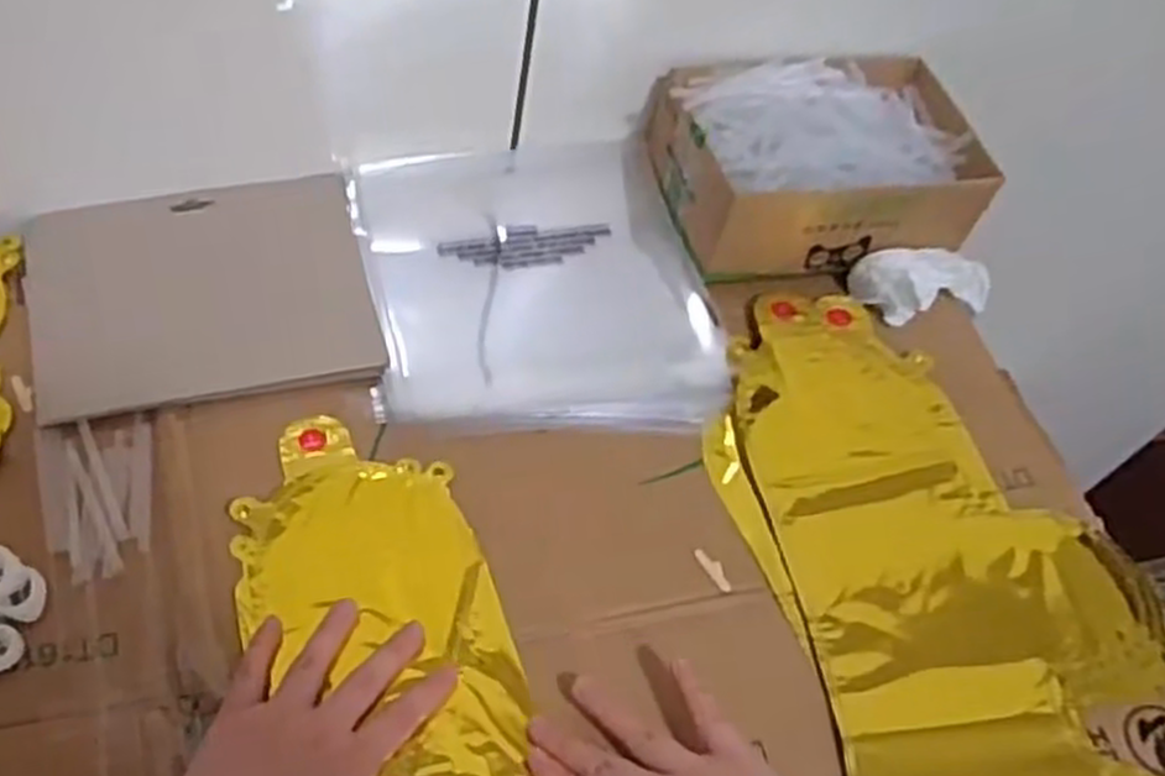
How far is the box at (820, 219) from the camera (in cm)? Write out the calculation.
Endpoints: (653, 181), (994, 163)
Actual size ~ 21.9 cm
Size in the image = sqrt((994 - 653)**2 + (181 - 163)**2) = 341 px
Focal length ~ 980 px
Distance from the camera = focal length * actual size / size in the image = 980 * 21.9 / 341 = 62.9 cm
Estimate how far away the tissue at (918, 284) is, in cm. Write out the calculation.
Endpoints: (847, 288), (990, 288)
Actual size ~ 9.2 cm
Size in the image = 990 - 847 = 143 px
Distance from the camera = focal length * actual size / size in the image = 980 * 9.2 / 143 = 63.0 cm
